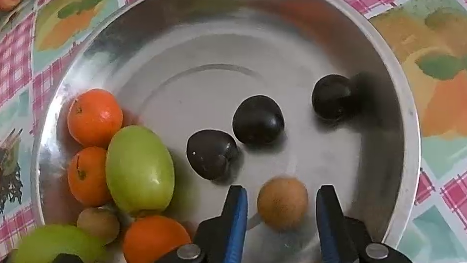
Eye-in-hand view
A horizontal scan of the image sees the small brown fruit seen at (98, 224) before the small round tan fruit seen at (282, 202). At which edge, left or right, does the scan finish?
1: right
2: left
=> 1: right
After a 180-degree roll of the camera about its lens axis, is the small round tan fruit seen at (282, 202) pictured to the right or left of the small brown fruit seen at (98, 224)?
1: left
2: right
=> 1: left
